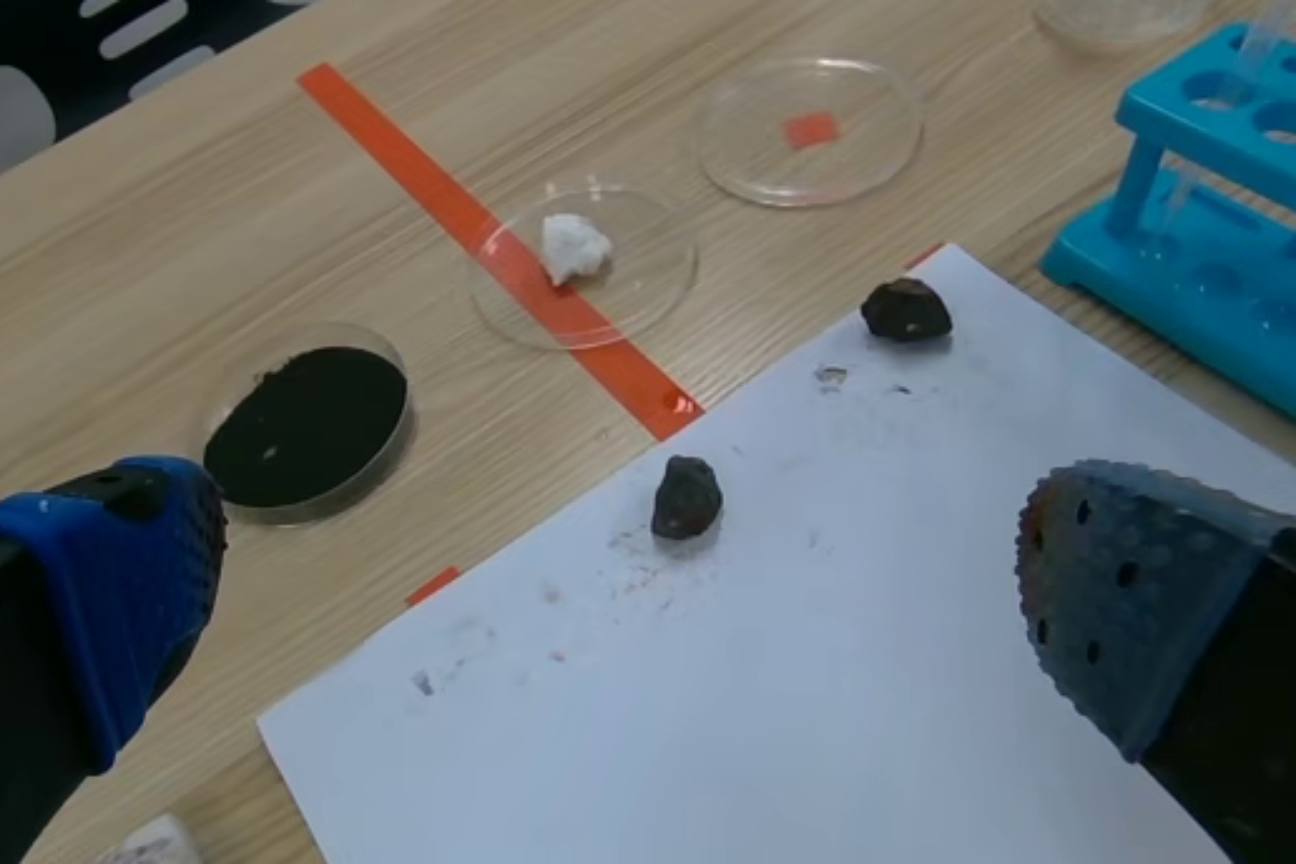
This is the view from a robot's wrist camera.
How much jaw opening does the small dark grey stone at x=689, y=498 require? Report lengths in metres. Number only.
0.021
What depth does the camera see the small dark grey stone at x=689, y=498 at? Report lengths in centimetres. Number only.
31.2
